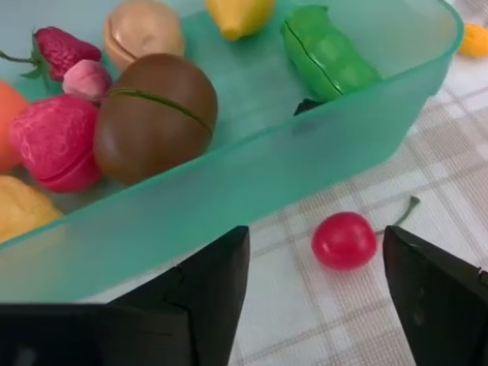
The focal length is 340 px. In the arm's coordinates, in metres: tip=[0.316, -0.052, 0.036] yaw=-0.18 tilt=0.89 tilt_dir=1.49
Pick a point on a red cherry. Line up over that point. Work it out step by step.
Red cherry: at (344, 240)
Going straight down, the gripper lands at: (323, 267)
Offset right in the picture ≈ 0.010 m
Offset up in the picture ≈ 0.009 m
Picture right, in the arm's axes = (cos(yaw), sin(yaw)) = (cos(-0.18), sin(-0.18)) = (0.984, -0.179)
Picture up, in the arm's axes = (-sin(yaw), cos(yaw)) = (0.179, 0.984)
Move = offset right × picture right + offset up × picture up = 0.010 × (0.984, -0.179) + 0.009 × (0.179, 0.984) = (0.011, 0.007) m
New position = tip + move = (0.316, -0.052) + (0.011, 0.007) = (0.327, -0.045) m
Distance to move = √(0.011² + 0.007²) = 0.013 m
Lined up to begin with (within 0.02 m)? 0.013 < 0.02, so yes
